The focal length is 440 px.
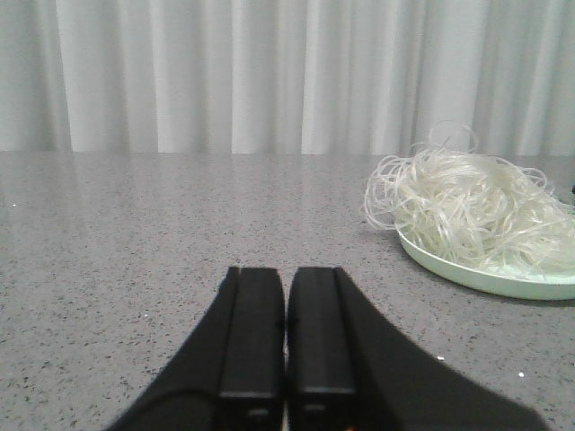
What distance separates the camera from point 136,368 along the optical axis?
9.90 inches

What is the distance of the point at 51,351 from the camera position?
0.266 meters

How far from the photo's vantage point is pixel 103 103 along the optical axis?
789 mm

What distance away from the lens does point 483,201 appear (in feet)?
1.210

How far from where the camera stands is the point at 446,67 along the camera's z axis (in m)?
0.779

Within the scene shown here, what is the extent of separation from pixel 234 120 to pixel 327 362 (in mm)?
735

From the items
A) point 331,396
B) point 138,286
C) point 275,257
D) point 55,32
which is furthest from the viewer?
point 55,32

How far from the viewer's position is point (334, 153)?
813 millimetres

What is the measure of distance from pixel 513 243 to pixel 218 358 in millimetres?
352

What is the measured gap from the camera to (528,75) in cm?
78.3

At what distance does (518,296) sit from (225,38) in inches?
24.34

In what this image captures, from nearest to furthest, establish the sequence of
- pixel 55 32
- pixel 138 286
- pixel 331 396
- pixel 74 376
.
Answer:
pixel 331 396
pixel 74 376
pixel 138 286
pixel 55 32

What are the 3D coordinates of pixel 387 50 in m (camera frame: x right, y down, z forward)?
(0.170, -0.248, 0.759)

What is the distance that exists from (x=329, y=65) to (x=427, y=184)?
44.2 centimetres

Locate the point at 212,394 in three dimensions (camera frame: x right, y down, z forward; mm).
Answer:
(-12, 30, 67)

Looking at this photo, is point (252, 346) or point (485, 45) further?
point (485, 45)

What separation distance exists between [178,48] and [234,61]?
98 millimetres

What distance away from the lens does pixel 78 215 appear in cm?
48.9

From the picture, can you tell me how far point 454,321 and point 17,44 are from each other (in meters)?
0.812

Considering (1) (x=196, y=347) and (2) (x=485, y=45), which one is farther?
(2) (x=485, y=45)

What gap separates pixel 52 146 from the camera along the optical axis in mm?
827

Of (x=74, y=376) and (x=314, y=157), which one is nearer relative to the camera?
(x=74, y=376)

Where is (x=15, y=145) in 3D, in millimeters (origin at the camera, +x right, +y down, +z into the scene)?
(-494, -90, 805)
